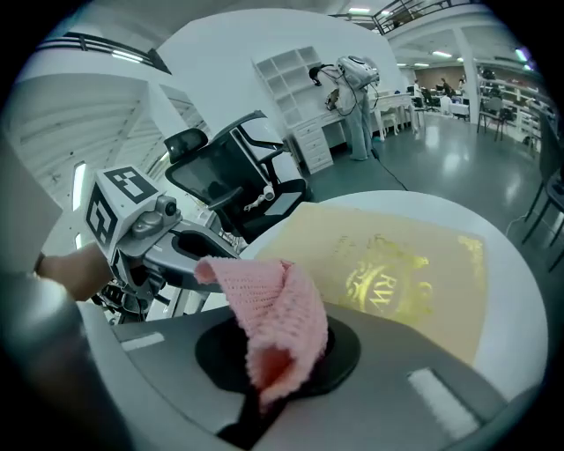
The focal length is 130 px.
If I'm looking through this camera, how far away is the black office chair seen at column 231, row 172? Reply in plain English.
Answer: Close to 101.0 centimetres.
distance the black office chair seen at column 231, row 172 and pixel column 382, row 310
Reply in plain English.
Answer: The distance is about 117.5 centimetres.
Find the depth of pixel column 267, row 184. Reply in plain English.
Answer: Looks like 124.1 centimetres.
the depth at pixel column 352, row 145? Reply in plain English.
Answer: Pixel column 352, row 145 sits about 204.6 centimetres away.
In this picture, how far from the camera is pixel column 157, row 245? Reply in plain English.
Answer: 11.1 centimetres from the camera.
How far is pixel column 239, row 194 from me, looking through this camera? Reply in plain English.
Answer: Pixel column 239, row 194 sits about 52.6 centimetres away.
